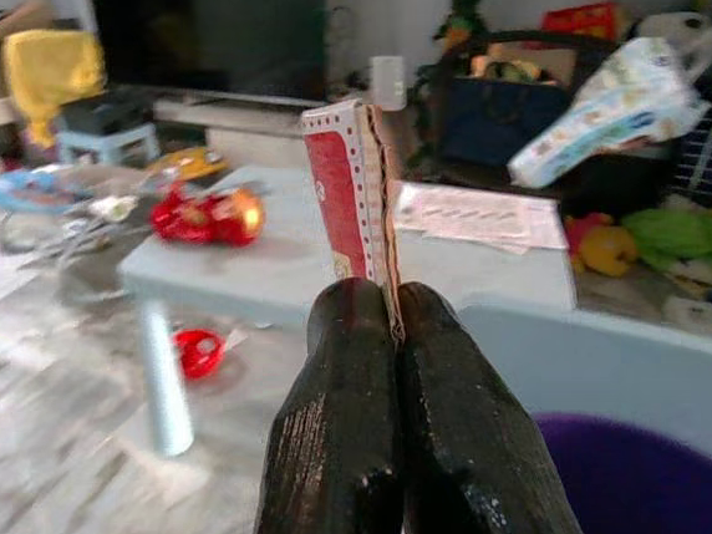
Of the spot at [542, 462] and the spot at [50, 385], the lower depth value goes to the spot at [542, 462].
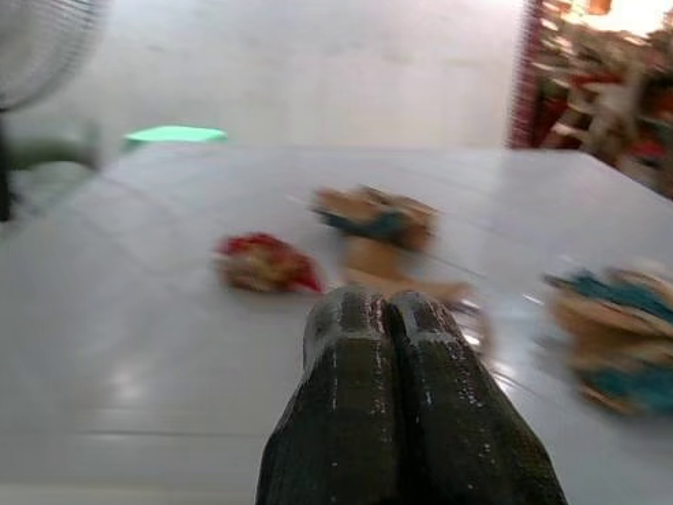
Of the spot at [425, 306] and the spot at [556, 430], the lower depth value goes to the spot at [425, 306].
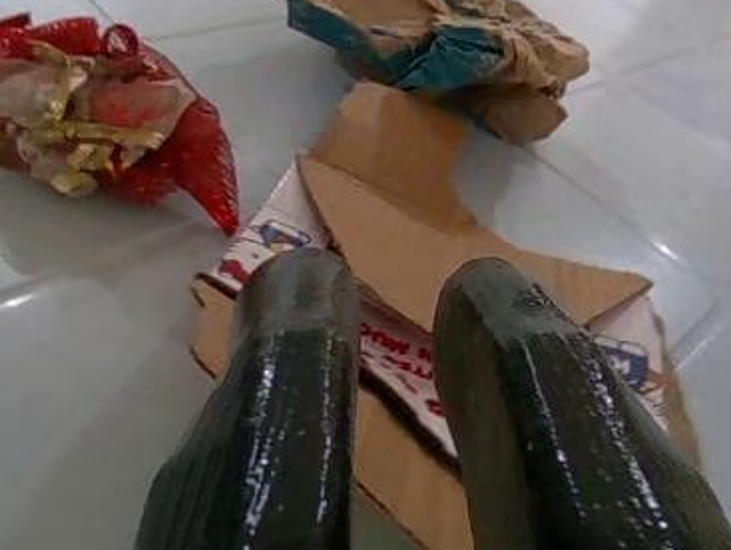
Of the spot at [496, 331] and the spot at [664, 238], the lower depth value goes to the spot at [496, 331].
